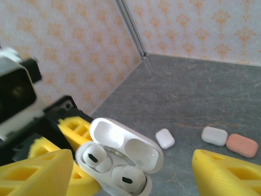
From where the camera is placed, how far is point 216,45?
0.600 m

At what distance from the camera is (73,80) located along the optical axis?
708 millimetres

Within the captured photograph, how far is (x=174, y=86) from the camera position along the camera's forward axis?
24.64 inches

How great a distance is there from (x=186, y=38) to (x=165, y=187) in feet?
1.852

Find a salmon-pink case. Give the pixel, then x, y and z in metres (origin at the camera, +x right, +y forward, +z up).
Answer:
(242, 145), at (0.260, 0.370, -0.115)

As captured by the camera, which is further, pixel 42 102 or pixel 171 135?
pixel 171 135

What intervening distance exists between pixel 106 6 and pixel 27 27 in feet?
1.137

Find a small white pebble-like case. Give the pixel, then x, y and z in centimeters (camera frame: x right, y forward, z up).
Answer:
(165, 138), at (9.7, 46.6, -12.3)

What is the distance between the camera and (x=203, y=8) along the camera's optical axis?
539 mm

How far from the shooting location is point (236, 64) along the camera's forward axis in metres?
0.570

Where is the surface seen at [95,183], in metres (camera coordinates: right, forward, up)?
(-0.027, 0.116, -0.064)

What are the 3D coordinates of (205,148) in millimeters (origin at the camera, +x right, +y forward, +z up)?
(194, 420, -137)

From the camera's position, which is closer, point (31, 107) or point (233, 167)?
point (233, 167)

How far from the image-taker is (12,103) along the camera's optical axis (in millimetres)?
127

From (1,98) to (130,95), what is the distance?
58.3cm

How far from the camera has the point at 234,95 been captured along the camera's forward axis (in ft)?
1.607

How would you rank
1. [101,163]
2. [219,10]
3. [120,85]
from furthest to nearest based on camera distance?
1. [120,85]
2. [219,10]
3. [101,163]

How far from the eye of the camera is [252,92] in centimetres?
47.1

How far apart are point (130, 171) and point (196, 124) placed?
42.1cm
